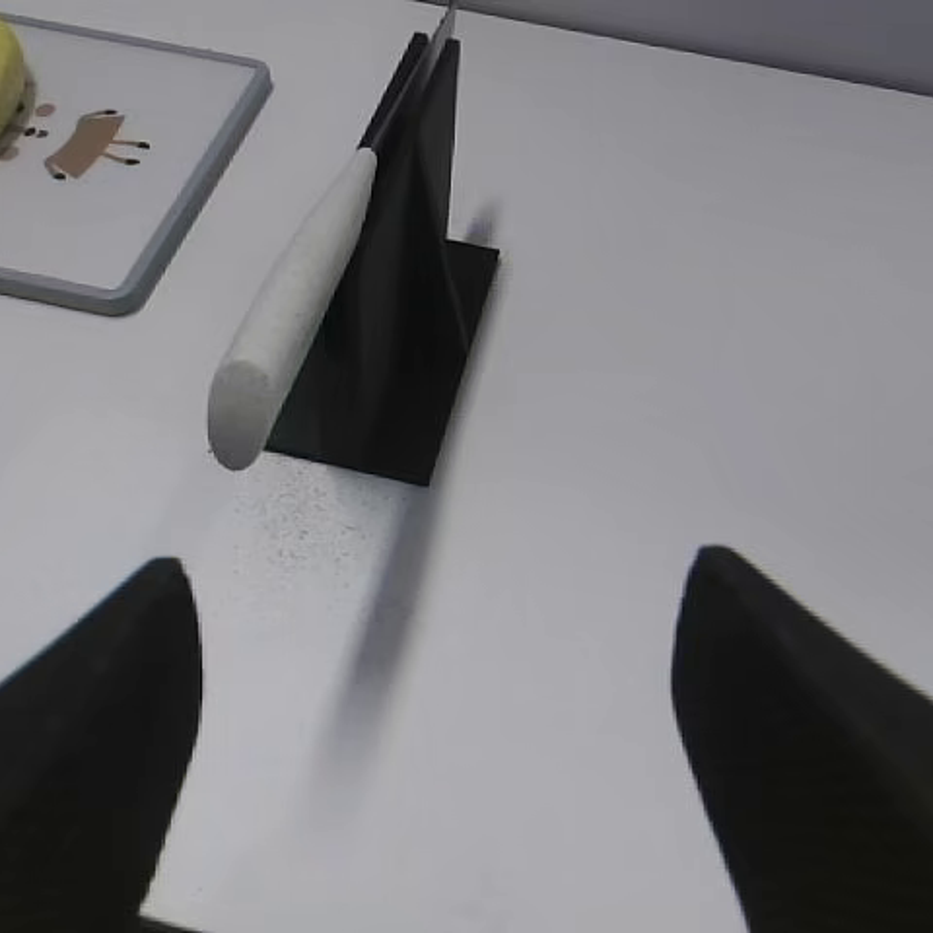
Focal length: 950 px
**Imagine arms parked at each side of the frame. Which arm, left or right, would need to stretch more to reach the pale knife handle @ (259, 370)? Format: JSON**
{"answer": "right"}

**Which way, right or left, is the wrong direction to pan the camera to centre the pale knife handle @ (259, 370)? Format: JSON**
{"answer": "right"}

